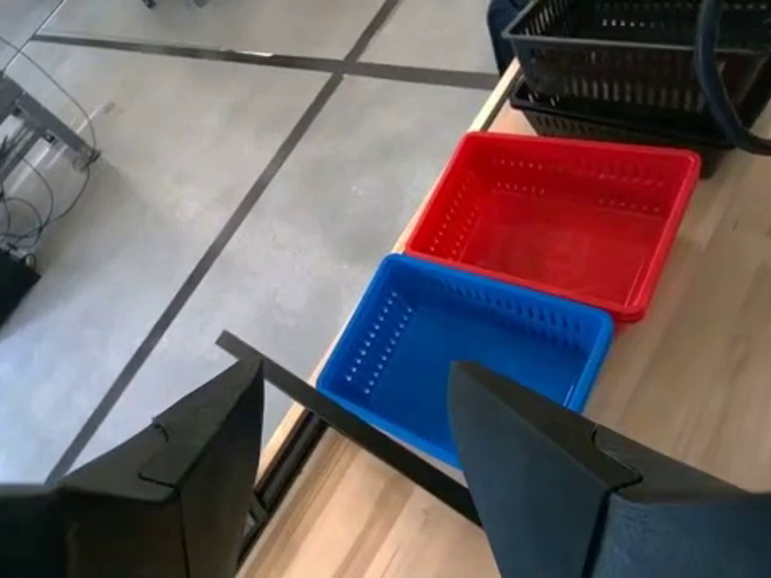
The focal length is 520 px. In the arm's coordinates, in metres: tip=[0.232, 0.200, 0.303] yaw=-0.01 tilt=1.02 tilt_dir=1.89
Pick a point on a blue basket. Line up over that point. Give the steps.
Blue basket: at (440, 315)
Going straight down, the gripper lands at: (560, 557)
Gap right in the picture ≈ -0.040 m
Gap up in the picture ≈ 0.163 m
Picture right, in the arm's axes = (cos(yaw), sin(yaw)) = (cos(-0.01), sin(-0.01)) = (1.000, -0.010)
Picture up, in the arm's axes = (-sin(yaw), cos(yaw)) = (0.010, 1.000)
Move = gap right * picture right + gap up * picture up = -0.040 * (1.000, -0.010) + 0.163 * (0.010, 1.000) = (-0.038, 0.163) m
Goal = tip + move = (0.232, 0.200) + (-0.038, 0.163) = (0.194, 0.363) m
Length of the move = sqrt((-0.038)^2 + 0.163^2) = 0.167 m
Lined up already (within 0.02 m)? 0.167 >= 0.02, so no
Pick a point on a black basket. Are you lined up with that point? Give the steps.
Black basket: at (583, 50)
Going straight down, the gripper lands at: (560, 557)
Gap right in the picture ≈ 0.109 m
Gap up in the picture ≈ 0.314 m
Picture right, in the arm's axes = (cos(yaw), sin(yaw)) = (cos(-0.01), sin(-0.01)) = (1.000, -0.010)
Picture up, in the arm's axes = (-sin(yaw), cos(yaw)) = (0.010, 1.000)
Move = gap right * picture right + gap up * picture up = 0.109 * (1.000, -0.010) + 0.314 * (0.010, 1.000) = (0.112, 0.313) m
Goal = tip + move = (0.232, 0.200) + (0.112, 0.313) = (0.344, 0.513) m
Length of the move = sqrt(0.112^2 + 0.313^2) = 0.332 m
Lined up (within 0.02 m)? 0.332 >= 0.02, so no
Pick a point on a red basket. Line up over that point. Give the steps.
Red basket: at (551, 215)
Going straight down, the gripper lands at: (560, 557)
Gap right in the picture ≈ 0.057 m
Gap up in the picture ≈ 0.229 m
Picture right, in the arm's axes = (cos(yaw), sin(yaw)) = (cos(-0.01), sin(-0.01)) = (1.000, -0.010)
Picture up, in the arm's axes = (-sin(yaw), cos(yaw)) = (0.010, 1.000)
Move = gap right * picture right + gap up * picture up = 0.057 * (1.000, -0.010) + 0.229 * (0.010, 1.000) = (0.059, 0.228) m
Goal = tip + move = (0.232, 0.200) + (0.059, 0.228) = (0.291, 0.428) m
Length of the move = sqrt(0.059^2 + 0.228^2) = 0.236 m
Lined up already (within 0.02 m)? 0.236 >= 0.02, so no
